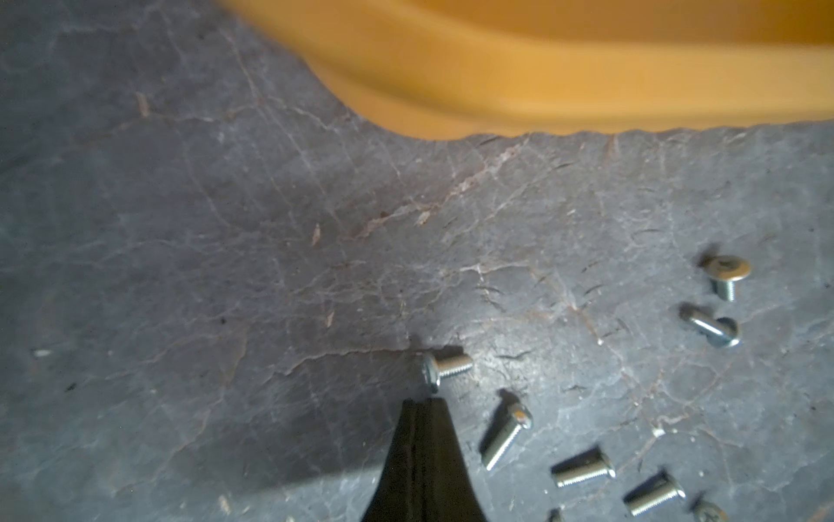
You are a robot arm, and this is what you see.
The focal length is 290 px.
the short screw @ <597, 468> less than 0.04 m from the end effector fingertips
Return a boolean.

False

